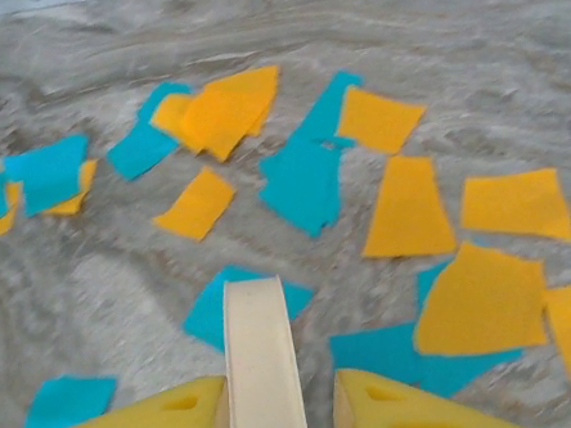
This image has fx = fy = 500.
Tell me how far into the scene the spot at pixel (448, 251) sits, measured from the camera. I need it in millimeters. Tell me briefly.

The spot at pixel (448, 251) sits about 303 millimeters away.

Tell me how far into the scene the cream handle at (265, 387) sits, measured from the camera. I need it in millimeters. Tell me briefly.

The cream handle at (265, 387) sits about 150 millimeters away.

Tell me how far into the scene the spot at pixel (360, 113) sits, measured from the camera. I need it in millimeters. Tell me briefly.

The spot at pixel (360, 113) sits about 367 millimeters away.

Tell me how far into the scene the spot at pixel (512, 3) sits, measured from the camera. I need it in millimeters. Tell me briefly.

The spot at pixel (512, 3) sits about 397 millimeters away.

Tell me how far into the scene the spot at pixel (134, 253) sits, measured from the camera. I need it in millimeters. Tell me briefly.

The spot at pixel (134, 253) sits about 341 millimeters away.

